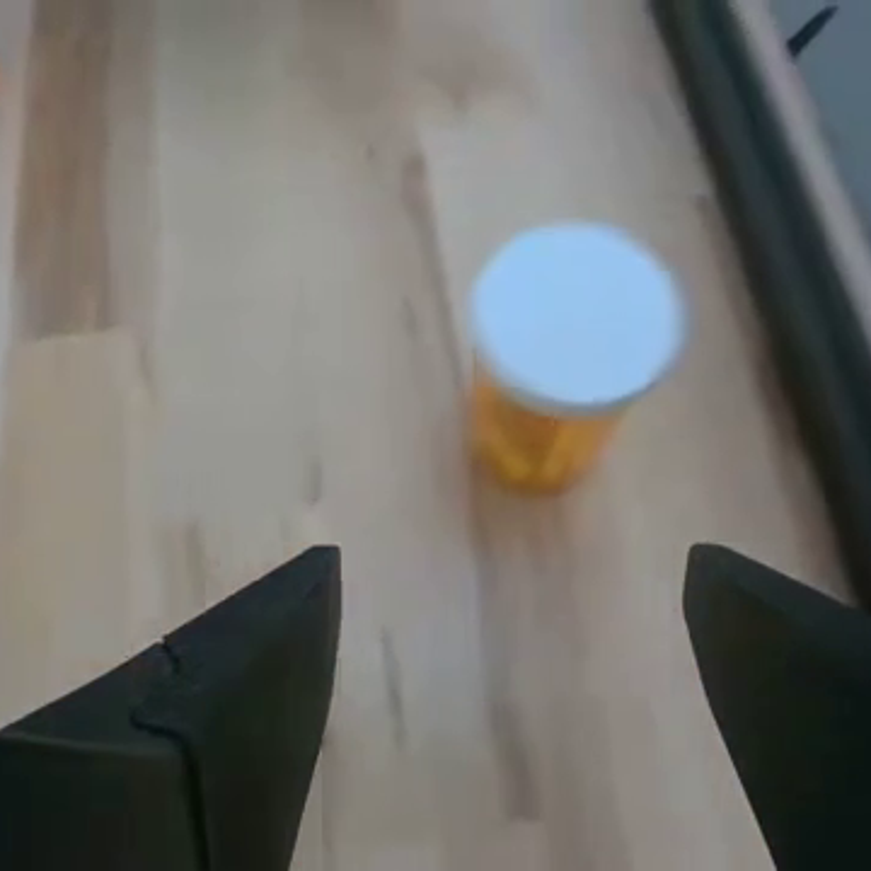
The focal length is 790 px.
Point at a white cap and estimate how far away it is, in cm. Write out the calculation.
Pixel: (574, 298)
Edges: (504, 249), (646, 391)
Apparent span = sqrt((646 - 504)**2 + (391 - 249)**2) = 201 px
Physical span ~ 4.3 cm
Distance from the camera = focal length * physical span / apparent span = 790 * 4.3 / 201 = 16.9 cm
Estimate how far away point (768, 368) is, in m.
0.238
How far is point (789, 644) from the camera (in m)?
0.079
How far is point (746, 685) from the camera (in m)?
0.088
